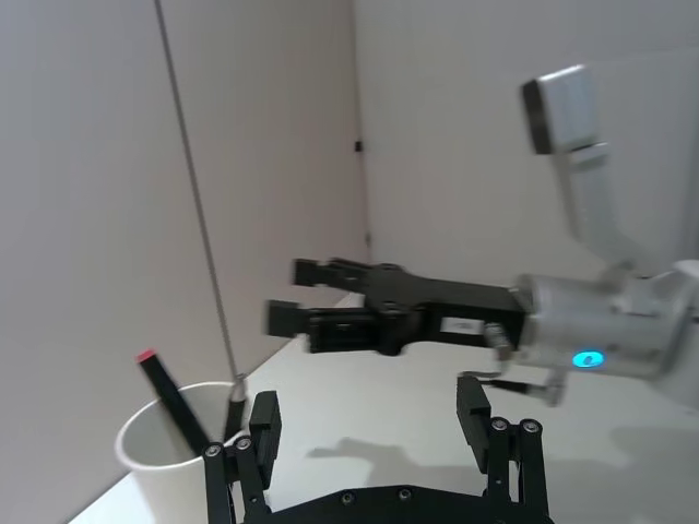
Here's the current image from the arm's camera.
Of the pair the spot at column 648, row 90 and the spot at column 185, row 501, the one farther out is the spot at column 648, row 90.
Between the spot at column 448, row 126 and the spot at column 200, row 51, the greater distance from the camera belongs to the spot at column 448, row 126.
From the look of it, the spot at column 322, row 274 is 12 in from the camera.
A string stretched from the spot at column 648, row 90 to the spot at column 185, row 501 would measure 27 in.
The distance between the lens and the spot at column 577, row 499 is 13 in.
From the viewpoint of this photo, the spot at column 145, row 183 is 16 in away.
Measured point to point, the spot at column 577, row 499 and the spot at column 448, row 126 are 21 in apart.
The actual distance between the spot at column 200, row 51 and the spot at column 322, row 274 is close to 12 in.
